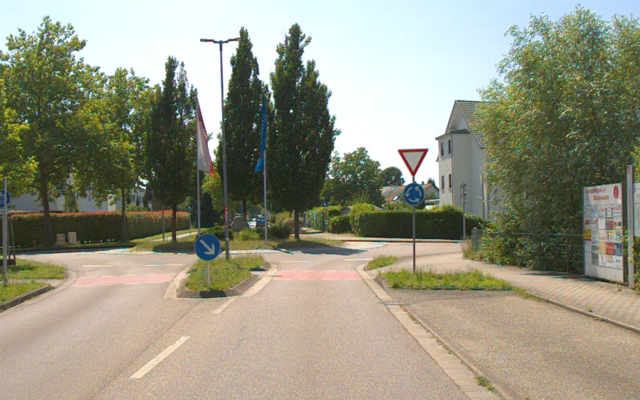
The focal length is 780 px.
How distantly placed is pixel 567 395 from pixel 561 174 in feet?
48.9

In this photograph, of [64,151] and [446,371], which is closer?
[446,371]

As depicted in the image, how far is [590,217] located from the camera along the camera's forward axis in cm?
1875

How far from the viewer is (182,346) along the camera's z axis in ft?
32.2

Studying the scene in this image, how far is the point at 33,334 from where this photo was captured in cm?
1156

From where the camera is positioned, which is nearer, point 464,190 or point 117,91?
point 117,91

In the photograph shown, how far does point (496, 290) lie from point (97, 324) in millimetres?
8646

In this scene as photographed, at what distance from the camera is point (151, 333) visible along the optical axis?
436 inches

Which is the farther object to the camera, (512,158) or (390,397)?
(512,158)

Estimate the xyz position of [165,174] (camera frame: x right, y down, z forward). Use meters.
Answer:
(-8.47, -1.34, 42.60)

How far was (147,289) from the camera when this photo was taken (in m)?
19.6

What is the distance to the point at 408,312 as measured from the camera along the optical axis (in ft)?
46.1

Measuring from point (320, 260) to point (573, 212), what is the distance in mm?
12515

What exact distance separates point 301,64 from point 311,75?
978mm

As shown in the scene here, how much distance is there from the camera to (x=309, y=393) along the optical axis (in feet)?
23.4

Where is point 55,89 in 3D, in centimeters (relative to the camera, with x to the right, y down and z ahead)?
(-1778, -705, 5212)

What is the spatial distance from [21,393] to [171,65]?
3780 centimetres

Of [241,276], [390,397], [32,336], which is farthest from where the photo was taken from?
[241,276]

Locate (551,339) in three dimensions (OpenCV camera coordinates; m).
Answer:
(3.03, 1.75, 10.22)

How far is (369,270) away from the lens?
85.0 feet

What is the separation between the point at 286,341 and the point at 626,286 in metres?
8.58

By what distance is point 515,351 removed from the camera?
9372 mm

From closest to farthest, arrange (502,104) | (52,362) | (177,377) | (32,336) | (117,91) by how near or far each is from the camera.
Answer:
(177,377) < (52,362) < (32,336) < (502,104) < (117,91)
